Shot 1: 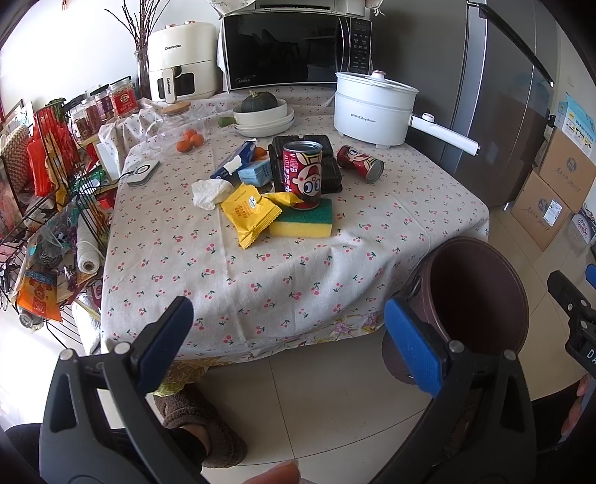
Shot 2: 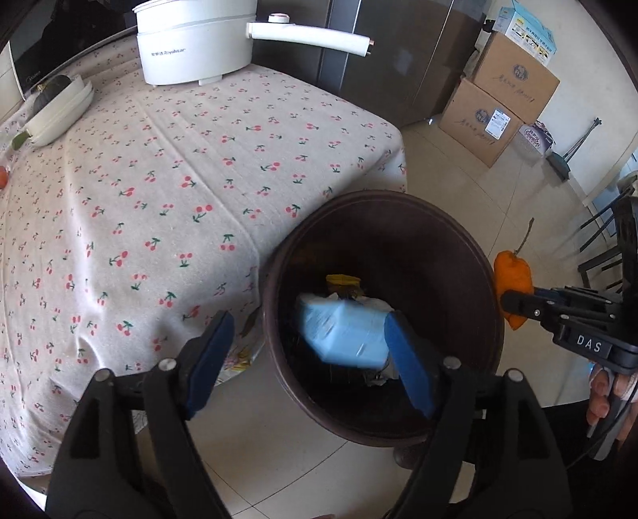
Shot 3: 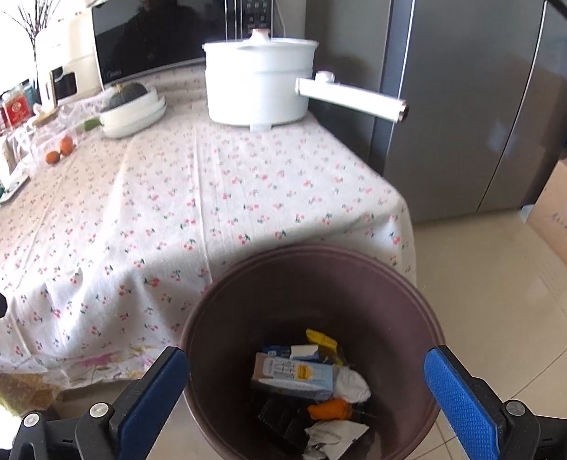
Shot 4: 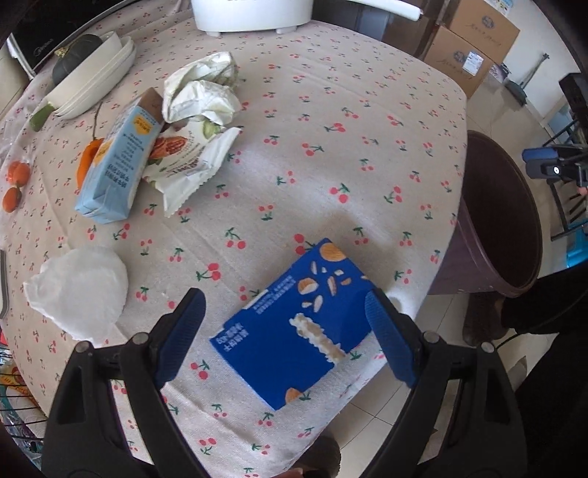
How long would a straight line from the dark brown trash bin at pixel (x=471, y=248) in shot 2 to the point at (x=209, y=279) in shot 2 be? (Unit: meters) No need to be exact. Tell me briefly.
Approximately 0.28 m.
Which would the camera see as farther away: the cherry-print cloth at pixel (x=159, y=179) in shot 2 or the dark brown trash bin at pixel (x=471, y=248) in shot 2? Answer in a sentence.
It would be the dark brown trash bin.
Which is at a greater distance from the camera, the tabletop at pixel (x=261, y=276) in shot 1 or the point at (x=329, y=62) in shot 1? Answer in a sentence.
I'd go with the point at (x=329, y=62) in shot 1.
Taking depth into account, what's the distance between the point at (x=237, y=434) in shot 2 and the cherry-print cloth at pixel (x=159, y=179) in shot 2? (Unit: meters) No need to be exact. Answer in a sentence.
They're about 0.43 m apart.
